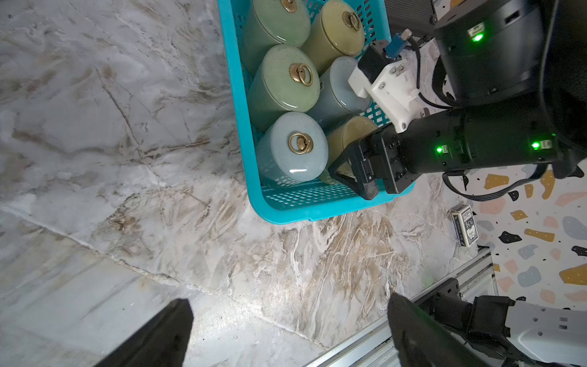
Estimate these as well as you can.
Along the image's vertical axis, the teal basket at pixel column 312, row 200 is displaced from the green canister at pixel column 278, row 19 in this direction: down.
Looking at the gripper, you'd find the teal basket at pixel column 312, row 200 off to the right in this shot.
Side of the green canister at pixel column 278, row 19 the gripper is on (as seen in the image): right
